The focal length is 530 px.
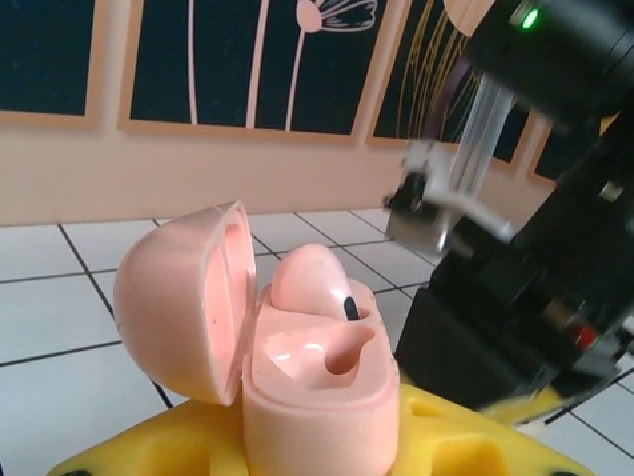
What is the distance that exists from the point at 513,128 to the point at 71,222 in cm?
67.0

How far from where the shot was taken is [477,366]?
0.212 m

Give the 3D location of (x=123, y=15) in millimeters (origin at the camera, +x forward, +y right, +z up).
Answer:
(470, -178, 204)

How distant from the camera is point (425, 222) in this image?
273 mm

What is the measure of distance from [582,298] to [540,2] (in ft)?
0.387

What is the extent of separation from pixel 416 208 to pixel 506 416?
0.110 meters

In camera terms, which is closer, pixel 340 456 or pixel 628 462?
pixel 340 456

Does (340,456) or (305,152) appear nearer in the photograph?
(340,456)

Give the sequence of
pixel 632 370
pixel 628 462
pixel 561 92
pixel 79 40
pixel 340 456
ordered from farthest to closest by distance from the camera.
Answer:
pixel 632 370
pixel 79 40
pixel 628 462
pixel 561 92
pixel 340 456

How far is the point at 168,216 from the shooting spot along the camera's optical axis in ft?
1.952

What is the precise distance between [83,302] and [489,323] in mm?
323

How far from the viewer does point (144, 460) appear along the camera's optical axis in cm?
6.7

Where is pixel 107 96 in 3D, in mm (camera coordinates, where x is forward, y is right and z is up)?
(495, -201, 136)

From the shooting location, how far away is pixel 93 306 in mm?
414

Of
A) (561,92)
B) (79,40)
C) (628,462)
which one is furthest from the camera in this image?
(79,40)

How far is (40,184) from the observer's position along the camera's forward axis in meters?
0.493

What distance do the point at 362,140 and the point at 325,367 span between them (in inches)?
26.82

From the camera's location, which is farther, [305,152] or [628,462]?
[305,152]

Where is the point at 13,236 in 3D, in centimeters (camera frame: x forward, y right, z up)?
(47.6, -28.0, 0.1)

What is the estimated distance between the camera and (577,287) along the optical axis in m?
0.214

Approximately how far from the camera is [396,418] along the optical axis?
6.6 centimetres

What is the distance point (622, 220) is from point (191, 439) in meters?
0.197

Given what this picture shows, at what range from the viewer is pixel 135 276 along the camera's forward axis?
64 mm
